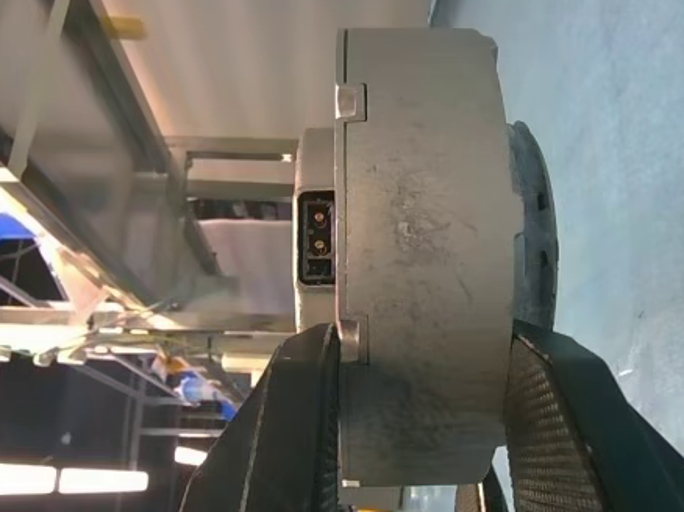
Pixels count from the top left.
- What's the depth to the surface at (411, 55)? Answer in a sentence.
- As far as I can tell, the surface at (411, 55) is 0.107 m from the camera.
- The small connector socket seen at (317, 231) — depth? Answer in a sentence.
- The small connector socket seen at (317, 231) sits 0.107 m from the camera.
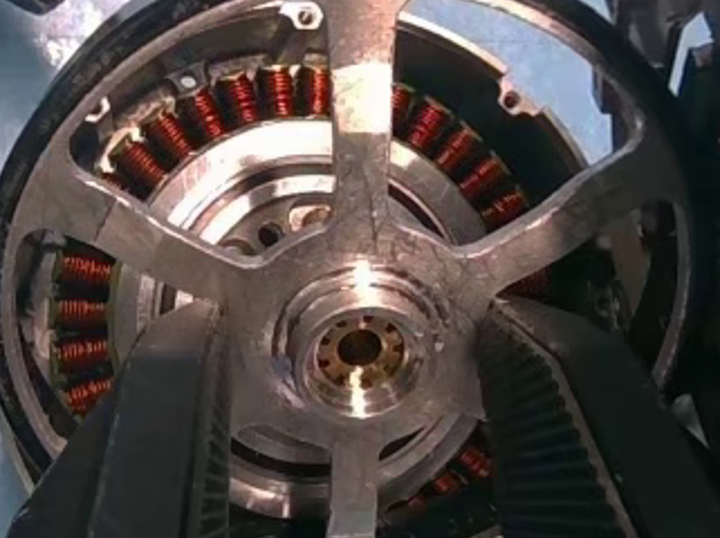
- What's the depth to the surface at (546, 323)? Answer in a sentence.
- As far as I can tell, the surface at (546, 323) is 0.086 m from the camera.
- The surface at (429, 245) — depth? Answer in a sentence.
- The surface at (429, 245) sits 0.095 m from the camera.
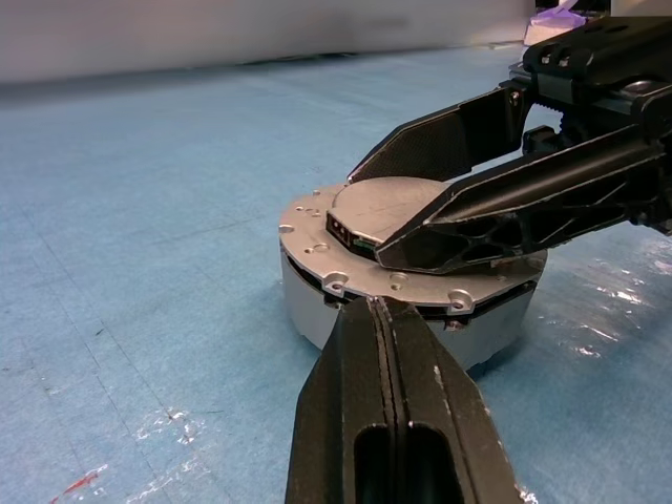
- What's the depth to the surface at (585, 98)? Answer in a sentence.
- As far as I can tell, the surface at (585, 98) is 0.121 m from the camera.
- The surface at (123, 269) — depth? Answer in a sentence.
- The surface at (123, 269) sits 0.202 m from the camera.
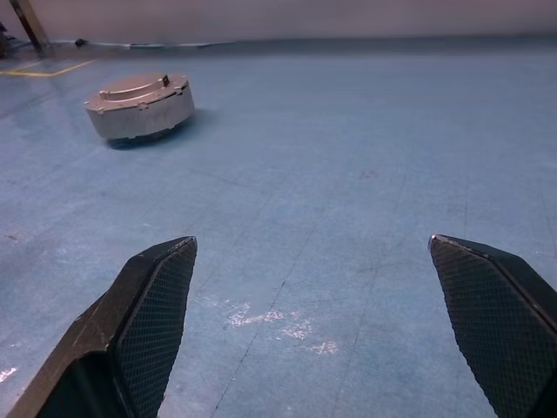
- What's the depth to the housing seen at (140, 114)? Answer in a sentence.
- As far as I can tell, the housing seen at (140, 114) is 0.310 m from the camera.
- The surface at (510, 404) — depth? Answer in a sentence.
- The surface at (510, 404) sits 0.068 m from the camera.
